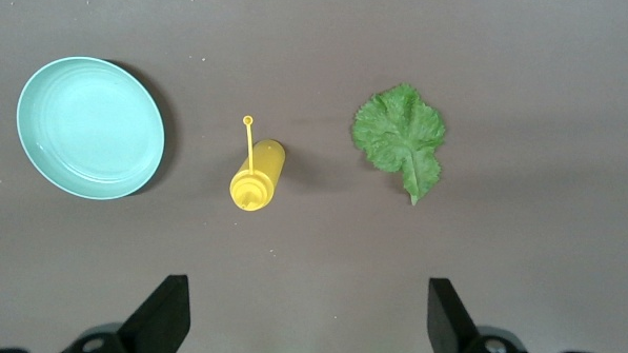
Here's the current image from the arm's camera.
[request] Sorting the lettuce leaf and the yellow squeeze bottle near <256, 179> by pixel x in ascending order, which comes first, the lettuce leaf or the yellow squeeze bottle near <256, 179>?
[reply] the yellow squeeze bottle
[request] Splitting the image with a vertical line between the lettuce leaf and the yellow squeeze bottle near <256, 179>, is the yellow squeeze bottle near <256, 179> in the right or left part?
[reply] left
